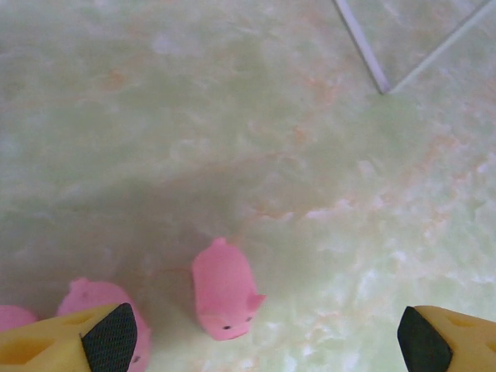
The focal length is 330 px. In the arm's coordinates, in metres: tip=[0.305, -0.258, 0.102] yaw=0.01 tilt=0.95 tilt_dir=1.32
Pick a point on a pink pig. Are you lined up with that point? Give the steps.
Pink pig: at (228, 301)
Where the gripper would land if lowered straight down: (223, 311)
Error right in the picture: about 0.003 m
Error up in the picture: about 0.005 m
Picture right, in the arm's axes = (cos(yaw), sin(yaw)) = (cos(0.01), sin(0.01)) = (1.000, 0.010)
Picture up, in the arm's axes = (-sin(yaw), cos(yaw)) = (-0.010, 1.000)
Move = error right * picture right + error up * picture up = 0.003 * (1.000, 0.010) + 0.005 * (-0.010, 1.000) = (0.003, 0.005) m
Goal = tip + move = (0.305, -0.258) + (0.003, 0.005) = (0.308, -0.253) m
Distance to move = sqrt(0.003^2 + 0.005^2) = 0.006 m
Lined up (within 0.02 m)? 0.006 < 0.02, so yes
